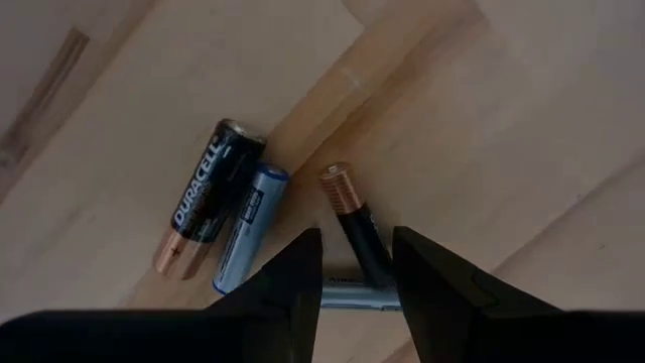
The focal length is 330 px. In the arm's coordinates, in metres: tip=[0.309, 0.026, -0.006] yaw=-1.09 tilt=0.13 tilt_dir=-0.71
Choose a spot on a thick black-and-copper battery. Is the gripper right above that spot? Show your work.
Thick black-and-copper battery: at (202, 197)
Spot straight below the gripper: (354, 241)
Gap right in the picture: about -0.045 m
Gap up in the picture: about 0.022 m
Picture right, in the arm's axes = (cos(yaw), sin(yaw)) = (cos(-1.09), sin(-1.09)) = (0.462, -0.887)
Picture up, in the arm's axes = (-sin(yaw), cos(yaw)) = (0.887, 0.462)
Move = gap right * picture right + gap up * picture up = -0.045 * (0.462, -0.887) + 0.022 * (0.887, 0.462) = (-0.001, 0.050) m
New position = tip + move = (0.309, 0.026) + (-0.001, 0.050) = (0.308, 0.076) m
Length of the move = sqrt((-0.001)^2 + 0.050^2) = 0.050 m
Lined up (within 0.02 m)? 0.050 >= 0.02, so no
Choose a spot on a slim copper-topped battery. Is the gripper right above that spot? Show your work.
Slim copper-topped battery: at (352, 224)
Spot straight below the gripper: (354, 241)
Gap right in the picture: about -0.003 m
Gap up in the picture: about 0.011 m
Picture right, in the arm's axes = (cos(yaw), sin(yaw)) = (cos(-1.09), sin(-1.09)) = (0.462, -0.887)
Picture up, in the arm's axes = (-sin(yaw), cos(yaw)) = (0.887, 0.462)
Move = gap right * picture right + gap up * picture up = -0.003 * (0.462, -0.887) + 0.011 * (0.887, 0.462) = (0.008, 0.008) m
New position = tip + move = (0.309, 0.026) + (0.008, 0.008) = (0.317, 0.034) m
Length of the move = sqrt(0.008^2 + 0.008^2) = 0.011 m
Lined up (within 0.02 m)? 0.011 < 0.02, so yes
